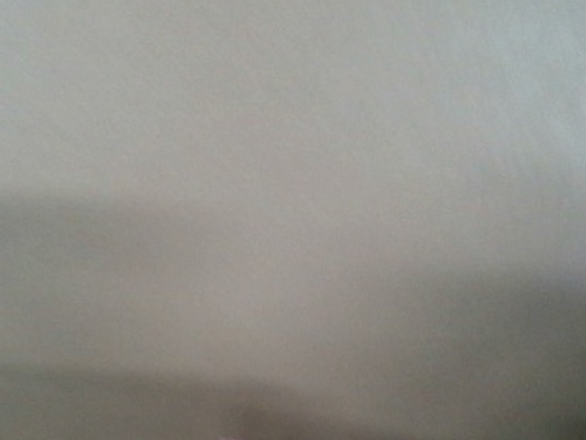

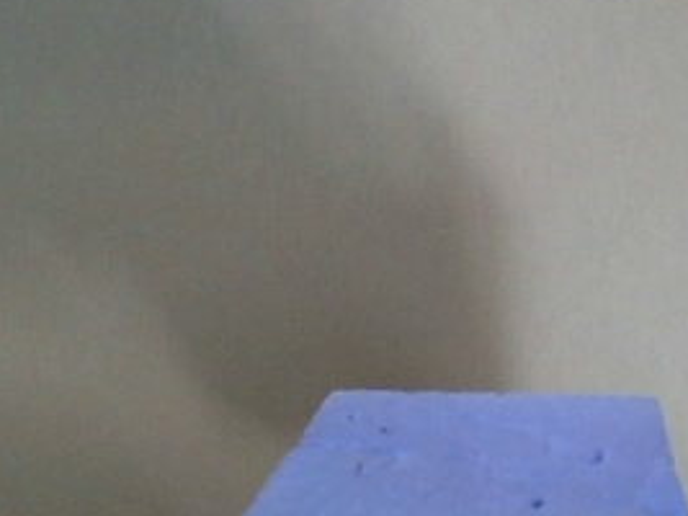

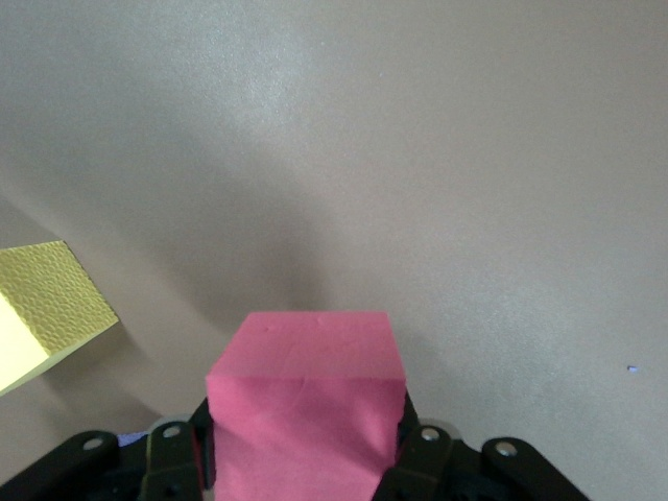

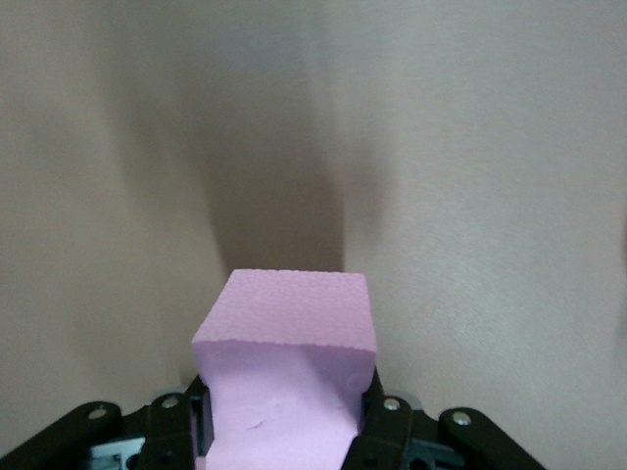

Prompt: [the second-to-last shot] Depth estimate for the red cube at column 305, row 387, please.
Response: Roughly 0.115 m

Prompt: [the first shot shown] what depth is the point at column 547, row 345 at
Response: Roughly 0.240 m

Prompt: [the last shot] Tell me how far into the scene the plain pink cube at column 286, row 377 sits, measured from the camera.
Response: Roughly 0.118 m

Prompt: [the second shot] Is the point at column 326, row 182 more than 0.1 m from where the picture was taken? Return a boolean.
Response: True

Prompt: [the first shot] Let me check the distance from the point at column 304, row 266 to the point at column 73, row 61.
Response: Roughly 0.110 m

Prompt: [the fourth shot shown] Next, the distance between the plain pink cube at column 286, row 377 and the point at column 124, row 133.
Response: Roughly 0.164 m

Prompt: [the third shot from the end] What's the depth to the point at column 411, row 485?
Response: Roughly 0.137 m

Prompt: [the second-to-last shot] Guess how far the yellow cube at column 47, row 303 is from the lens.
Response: Roughly 0.208 m

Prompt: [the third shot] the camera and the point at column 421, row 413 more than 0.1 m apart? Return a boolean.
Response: True

